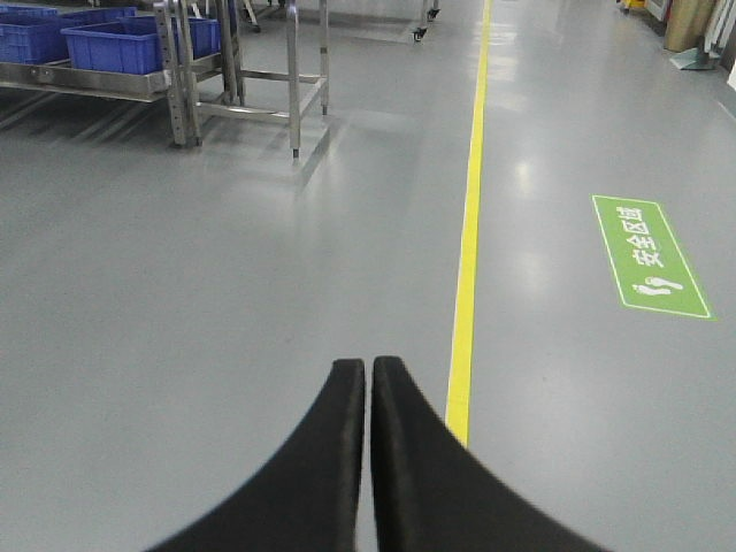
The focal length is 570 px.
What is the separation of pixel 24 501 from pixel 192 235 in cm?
103.2

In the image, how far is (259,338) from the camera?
1.59 m

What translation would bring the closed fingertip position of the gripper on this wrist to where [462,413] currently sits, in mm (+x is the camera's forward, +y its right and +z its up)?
(1279, 233, -355)

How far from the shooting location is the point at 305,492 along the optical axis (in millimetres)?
70

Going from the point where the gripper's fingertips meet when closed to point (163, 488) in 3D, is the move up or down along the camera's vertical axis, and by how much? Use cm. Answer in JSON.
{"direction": "down", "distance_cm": 45.6}

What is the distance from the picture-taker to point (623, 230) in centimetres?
216.5

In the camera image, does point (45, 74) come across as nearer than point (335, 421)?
No

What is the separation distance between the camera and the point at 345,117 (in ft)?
9.88

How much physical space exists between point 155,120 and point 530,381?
89.55 inches

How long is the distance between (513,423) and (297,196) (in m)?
1.28

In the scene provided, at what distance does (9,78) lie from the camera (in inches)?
94.47

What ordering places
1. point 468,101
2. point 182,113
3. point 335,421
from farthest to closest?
point 468,101 > point 182,113 > point 335,421

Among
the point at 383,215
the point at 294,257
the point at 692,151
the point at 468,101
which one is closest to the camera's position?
the point at 294,257

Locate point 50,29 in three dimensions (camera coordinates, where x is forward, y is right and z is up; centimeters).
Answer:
(238.8, -132.3, 94.9)

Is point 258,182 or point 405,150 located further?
point 405,150

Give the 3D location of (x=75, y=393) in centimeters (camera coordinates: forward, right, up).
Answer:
(140.2, -71.5, -33.6)

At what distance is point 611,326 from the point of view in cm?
170.5

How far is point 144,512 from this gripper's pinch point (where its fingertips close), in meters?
1.23

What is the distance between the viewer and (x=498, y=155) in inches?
106.00

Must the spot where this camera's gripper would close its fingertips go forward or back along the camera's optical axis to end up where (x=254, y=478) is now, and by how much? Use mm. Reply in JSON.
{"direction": "back", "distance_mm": 47}

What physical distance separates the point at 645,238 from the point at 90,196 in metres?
2.11

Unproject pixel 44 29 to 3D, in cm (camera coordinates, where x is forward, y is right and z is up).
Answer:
(236.1, -133.2, 93.8)

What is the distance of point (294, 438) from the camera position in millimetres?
83

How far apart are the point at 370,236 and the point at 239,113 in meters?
0.95

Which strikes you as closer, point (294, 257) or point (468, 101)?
point (294, 257)

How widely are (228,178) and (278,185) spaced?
220 millimetres

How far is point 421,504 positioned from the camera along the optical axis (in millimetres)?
67
